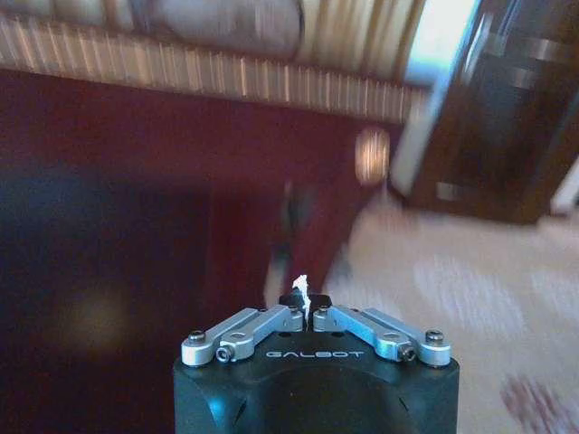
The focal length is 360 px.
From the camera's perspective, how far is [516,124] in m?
1.780

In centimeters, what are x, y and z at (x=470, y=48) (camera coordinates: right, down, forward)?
(83.5, -76.9, 157.7)

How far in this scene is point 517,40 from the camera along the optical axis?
1.558 meters

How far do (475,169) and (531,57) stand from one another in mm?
568

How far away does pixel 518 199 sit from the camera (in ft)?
6.595

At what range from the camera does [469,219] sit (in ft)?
6.780

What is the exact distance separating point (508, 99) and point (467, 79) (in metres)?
0.259

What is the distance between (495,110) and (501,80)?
0.148m

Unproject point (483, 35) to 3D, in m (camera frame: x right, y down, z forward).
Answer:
(0.874, -0.810, 1.545)

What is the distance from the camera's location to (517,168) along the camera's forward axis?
6.290 ft

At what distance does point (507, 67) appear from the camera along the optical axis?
161.5 cm

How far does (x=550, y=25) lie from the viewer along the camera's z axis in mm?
1536

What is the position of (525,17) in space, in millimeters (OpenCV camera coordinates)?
(1032, -869, 1511)

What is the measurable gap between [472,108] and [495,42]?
0.293 metres

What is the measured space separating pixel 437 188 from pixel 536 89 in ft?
2.128

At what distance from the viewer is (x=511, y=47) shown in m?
1.570

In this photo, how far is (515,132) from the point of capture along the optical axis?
1800 millimetres

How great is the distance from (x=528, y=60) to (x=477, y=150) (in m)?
0.455
